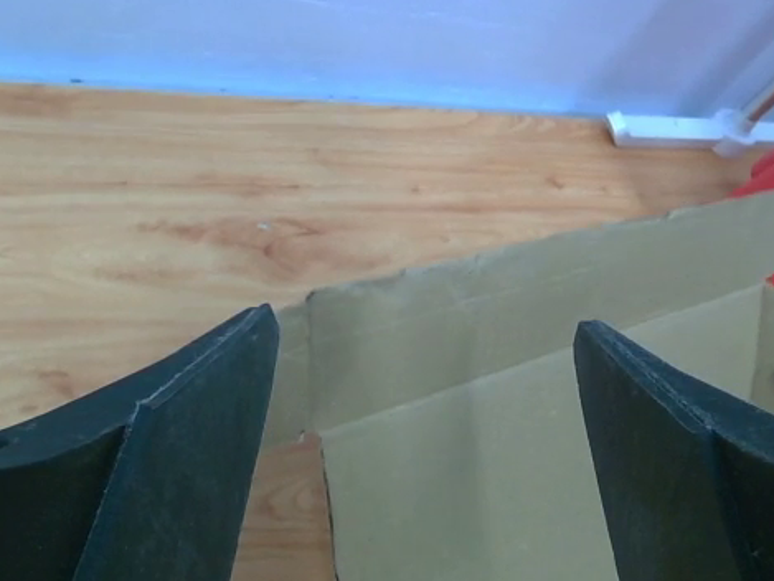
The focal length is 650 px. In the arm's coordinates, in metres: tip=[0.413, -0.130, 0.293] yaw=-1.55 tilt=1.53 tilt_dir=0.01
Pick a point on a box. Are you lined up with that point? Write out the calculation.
Box: at (433, 380)
Where the gripper would land, going straight down: (260, 565)
Offset right in the image ≈ 0.032 m
Offset up in the image ≈ 0.029 m
Image right, in the arm's axes = (cos(yaw), sin(yaw)) = (cos(-1.55), sin(-1.55)) = (0.021, -1.000)
Image up, in the arm's axes = (-sin(yaw), cos(yaw)) = (1.000, 0.021)
Move = offset right × image right + offset up × image up = 0.032 × (0.021, -1.000) + 0.029 × (1.000, 0.021) = (0.030, -0.031) m
Target = tip + move = (0.413, -0.130) + (0.030, -0.031) = (0.443, -0.161) m
Length of the move = √(0.030² + (-0.031)²) = 0.043 m
Lined up (within 0.02 m)? 0.043 ≥ 0.02, so no
